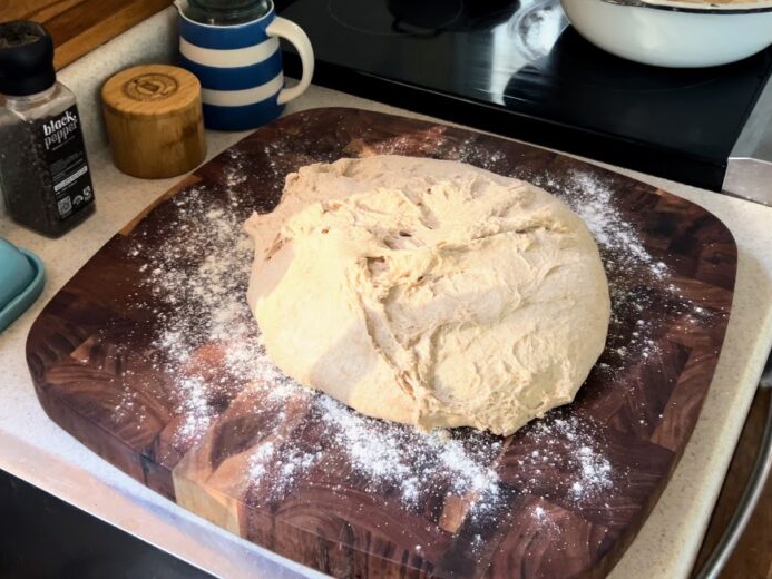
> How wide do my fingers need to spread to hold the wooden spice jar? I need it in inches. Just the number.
3.3
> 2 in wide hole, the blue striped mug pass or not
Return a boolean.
False
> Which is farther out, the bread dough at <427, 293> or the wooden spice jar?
wooden spice jar
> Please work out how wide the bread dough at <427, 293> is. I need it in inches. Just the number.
10.3
